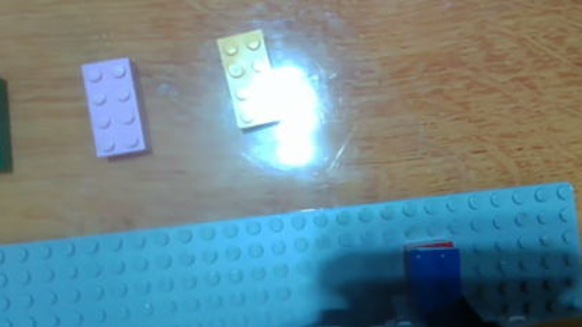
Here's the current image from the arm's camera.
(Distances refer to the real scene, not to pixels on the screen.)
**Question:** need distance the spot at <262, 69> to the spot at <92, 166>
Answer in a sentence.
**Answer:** Between the spot at <262, 69> and the spot at <92, 166>, the distance is 69 millimetres.

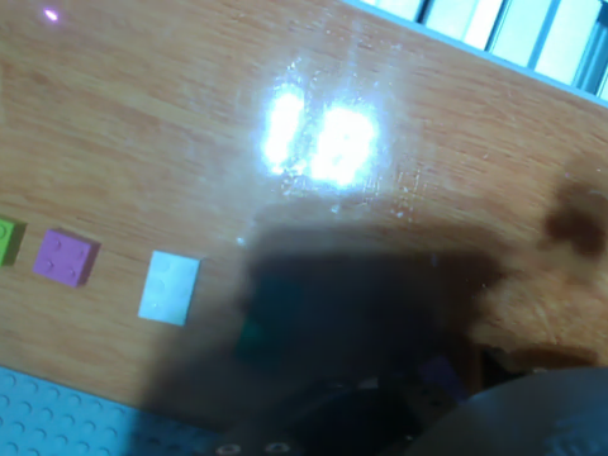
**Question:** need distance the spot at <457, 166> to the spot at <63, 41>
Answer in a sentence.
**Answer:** Between the spot at <457, 166> and the spot at <63, 41>, the distance is 149 millimetres.

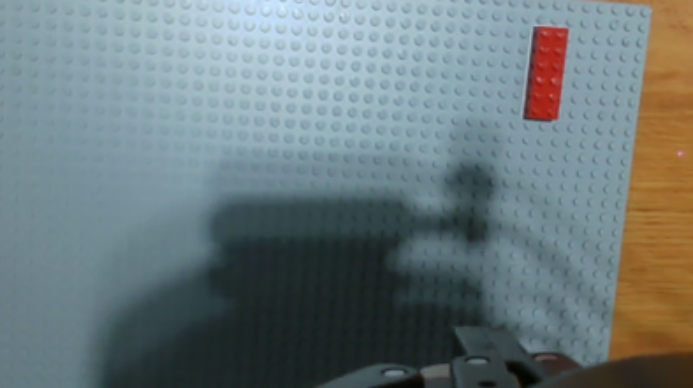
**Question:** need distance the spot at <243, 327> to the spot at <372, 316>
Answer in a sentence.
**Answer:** Between the spot at <243, 327> and the spot at <372, 316>, the distance is 69 millimetres.

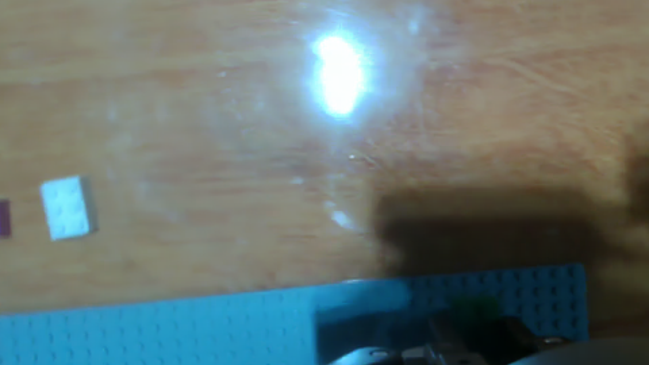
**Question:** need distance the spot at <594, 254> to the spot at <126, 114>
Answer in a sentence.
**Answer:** Between the spot at <594, 254> and the spot at <126, 114>, the distance is 220 millimetres.

